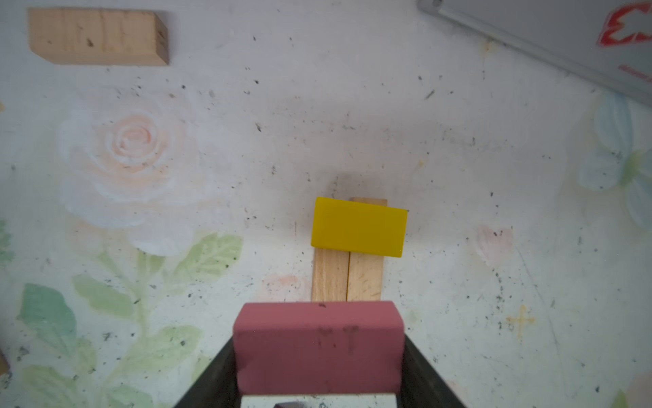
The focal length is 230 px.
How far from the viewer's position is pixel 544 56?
0.178 metres

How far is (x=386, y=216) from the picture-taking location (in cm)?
14.8

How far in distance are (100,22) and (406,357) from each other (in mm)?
241

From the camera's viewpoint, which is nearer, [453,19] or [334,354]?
[334,354]

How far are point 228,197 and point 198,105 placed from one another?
65 mm

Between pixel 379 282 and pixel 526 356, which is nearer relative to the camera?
pixel 379 282

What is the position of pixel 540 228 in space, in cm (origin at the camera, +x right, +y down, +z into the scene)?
(18.3, 1.0, 19.0)

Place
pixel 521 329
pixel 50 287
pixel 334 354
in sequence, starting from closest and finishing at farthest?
pixel 334 354
pixel 50 287
pixel 521 329

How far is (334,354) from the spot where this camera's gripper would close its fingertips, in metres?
0.017

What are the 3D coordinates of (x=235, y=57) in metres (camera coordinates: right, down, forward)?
(-0.061, -0.107, 0.165)

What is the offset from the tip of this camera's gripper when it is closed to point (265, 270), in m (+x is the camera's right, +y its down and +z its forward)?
(-0.040, -0.012, 0.077)

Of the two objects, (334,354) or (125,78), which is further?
(125,78)

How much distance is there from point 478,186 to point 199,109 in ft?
0.725

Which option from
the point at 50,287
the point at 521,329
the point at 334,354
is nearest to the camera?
the point at 334,354

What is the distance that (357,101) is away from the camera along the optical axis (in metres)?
0.174

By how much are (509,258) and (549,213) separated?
0.049 meters

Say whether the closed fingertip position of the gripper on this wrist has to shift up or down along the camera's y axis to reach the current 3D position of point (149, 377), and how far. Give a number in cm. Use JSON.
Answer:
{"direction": "down", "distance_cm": 6.0}

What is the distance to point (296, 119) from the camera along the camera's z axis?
17.0 centimetres

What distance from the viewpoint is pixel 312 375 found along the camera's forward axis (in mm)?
81

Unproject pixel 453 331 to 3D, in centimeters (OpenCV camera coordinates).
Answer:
(10.9, 8.8, 18.6)

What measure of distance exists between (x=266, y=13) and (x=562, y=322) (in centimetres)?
33.3

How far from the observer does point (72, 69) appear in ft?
0.516

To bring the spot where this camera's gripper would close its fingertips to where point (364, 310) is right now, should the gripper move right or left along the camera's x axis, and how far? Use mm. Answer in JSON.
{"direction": "right", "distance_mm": 18}

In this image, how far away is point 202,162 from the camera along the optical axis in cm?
16.5

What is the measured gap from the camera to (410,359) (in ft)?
0.244

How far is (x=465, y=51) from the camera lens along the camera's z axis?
0.589 ft

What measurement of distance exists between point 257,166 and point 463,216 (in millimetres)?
165
